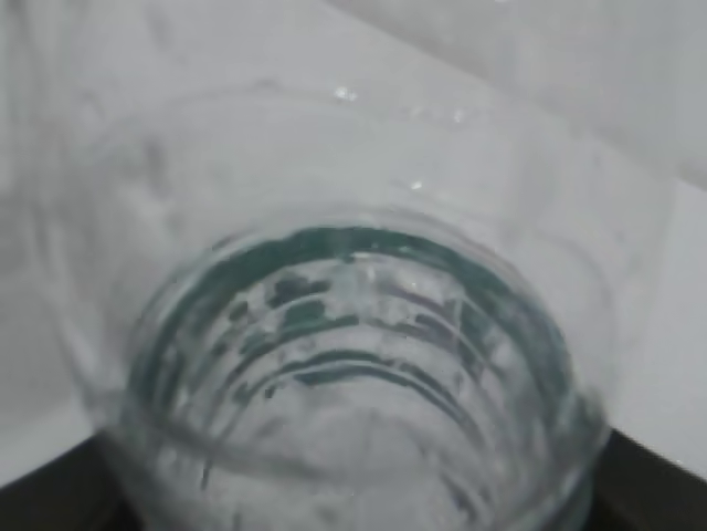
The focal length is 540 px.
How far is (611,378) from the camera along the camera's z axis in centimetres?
25.6

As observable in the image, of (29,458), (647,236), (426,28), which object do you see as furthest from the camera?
(426,28)

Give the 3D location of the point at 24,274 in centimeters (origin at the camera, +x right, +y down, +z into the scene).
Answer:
(-15.7, 1.4, 25.9)

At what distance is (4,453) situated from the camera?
20.6cm

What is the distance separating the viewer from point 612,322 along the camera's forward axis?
0.917 ft

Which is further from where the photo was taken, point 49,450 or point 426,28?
point 426,28

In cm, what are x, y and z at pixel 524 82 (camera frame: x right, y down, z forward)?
(13.2, -12.8, 42.9)

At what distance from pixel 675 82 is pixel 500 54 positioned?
126 millimetres

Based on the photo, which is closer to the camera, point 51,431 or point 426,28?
point 51,431

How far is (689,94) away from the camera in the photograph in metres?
0.36

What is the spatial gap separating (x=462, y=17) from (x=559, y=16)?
79mm

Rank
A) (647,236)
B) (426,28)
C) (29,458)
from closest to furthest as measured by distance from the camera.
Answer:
(29,458)
(647,236)
(426,28)

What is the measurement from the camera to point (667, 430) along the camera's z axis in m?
0.24

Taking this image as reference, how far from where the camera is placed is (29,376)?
22.8 centimetres

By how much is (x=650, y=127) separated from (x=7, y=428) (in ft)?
1.36

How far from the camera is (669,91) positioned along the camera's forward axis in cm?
36.5

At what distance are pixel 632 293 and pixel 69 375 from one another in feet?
0.92

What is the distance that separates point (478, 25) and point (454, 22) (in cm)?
2.2

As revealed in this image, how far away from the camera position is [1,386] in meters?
0.22

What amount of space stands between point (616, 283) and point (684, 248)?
0.199 ft

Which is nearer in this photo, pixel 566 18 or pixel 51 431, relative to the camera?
pixel 51 431

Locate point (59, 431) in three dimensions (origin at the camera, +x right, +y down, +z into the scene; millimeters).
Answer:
(-116, 73, 214)

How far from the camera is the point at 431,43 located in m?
0.47
